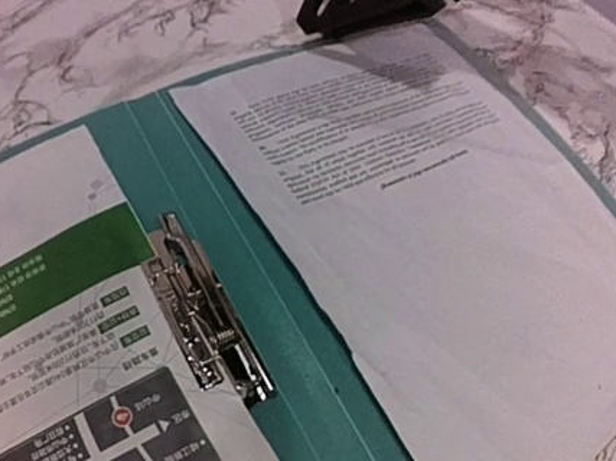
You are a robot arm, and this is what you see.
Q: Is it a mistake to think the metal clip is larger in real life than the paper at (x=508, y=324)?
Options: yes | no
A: yes
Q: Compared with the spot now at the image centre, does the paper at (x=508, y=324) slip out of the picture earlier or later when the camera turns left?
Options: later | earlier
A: earlier
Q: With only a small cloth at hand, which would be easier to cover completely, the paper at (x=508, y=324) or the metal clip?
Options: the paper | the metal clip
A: the metal clip
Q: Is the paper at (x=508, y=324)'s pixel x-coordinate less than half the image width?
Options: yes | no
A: no
